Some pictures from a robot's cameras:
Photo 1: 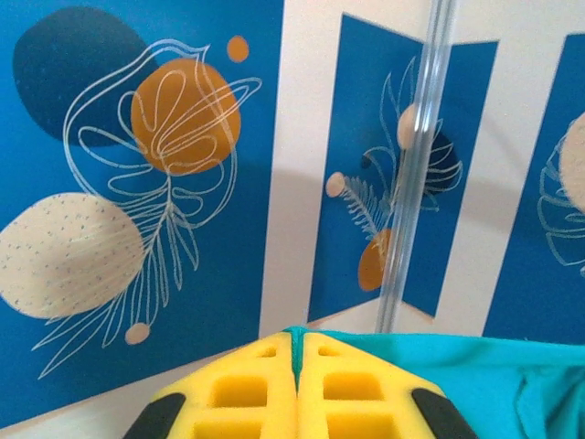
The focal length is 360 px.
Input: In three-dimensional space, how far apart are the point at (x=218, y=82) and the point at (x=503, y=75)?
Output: 54.9 cm.
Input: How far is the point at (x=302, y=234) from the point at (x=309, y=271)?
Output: 8.9 cm.
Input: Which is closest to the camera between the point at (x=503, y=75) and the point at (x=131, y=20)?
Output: The point at (x=131, y=20).
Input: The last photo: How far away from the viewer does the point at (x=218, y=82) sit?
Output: 52.2 cm.
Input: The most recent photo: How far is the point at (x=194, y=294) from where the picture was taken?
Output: 59.3 cm.
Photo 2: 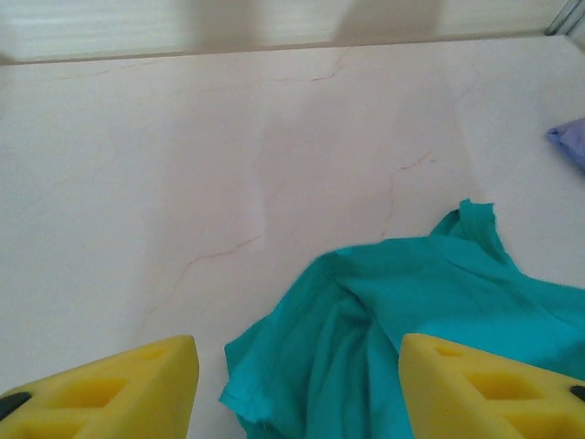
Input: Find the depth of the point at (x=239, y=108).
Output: 42.5 cm.
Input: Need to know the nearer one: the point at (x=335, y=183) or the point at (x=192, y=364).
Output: The point at (x=192, y=364).
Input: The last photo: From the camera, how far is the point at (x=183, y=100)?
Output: 41.9 cm.
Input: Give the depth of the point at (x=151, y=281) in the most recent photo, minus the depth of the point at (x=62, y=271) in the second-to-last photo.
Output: -15.7 cm.
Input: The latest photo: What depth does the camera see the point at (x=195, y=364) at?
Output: 9.3 cm.
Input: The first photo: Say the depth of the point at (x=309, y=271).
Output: 74.6 cm.
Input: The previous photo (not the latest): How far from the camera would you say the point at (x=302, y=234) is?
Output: 70.5 cm.
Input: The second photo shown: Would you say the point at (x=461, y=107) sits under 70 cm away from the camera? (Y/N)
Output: Y.
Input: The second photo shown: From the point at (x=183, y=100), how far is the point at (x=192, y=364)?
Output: 38.6 cm.
